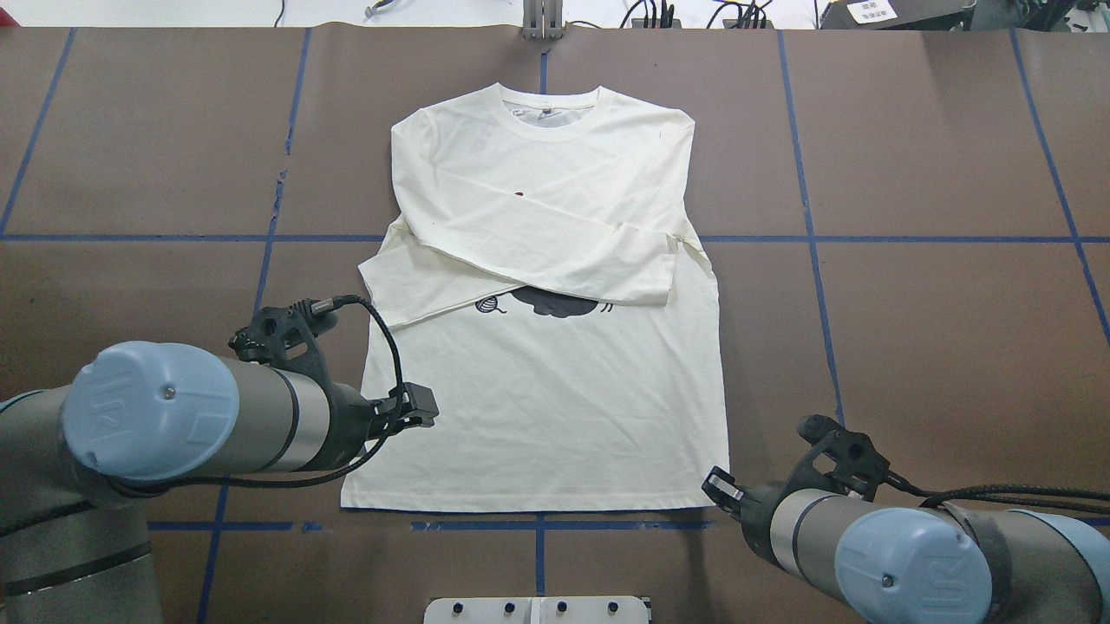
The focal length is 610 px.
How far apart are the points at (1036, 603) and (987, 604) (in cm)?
5.6
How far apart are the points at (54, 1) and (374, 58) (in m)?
0.73
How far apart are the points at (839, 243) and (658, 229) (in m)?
0.27
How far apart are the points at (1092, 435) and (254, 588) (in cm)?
108.9
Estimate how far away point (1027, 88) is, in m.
1.01
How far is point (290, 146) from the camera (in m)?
0.95
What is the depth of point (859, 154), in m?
0.95
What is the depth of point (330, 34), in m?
1.02
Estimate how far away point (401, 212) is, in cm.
89.6
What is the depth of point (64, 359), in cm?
82.4
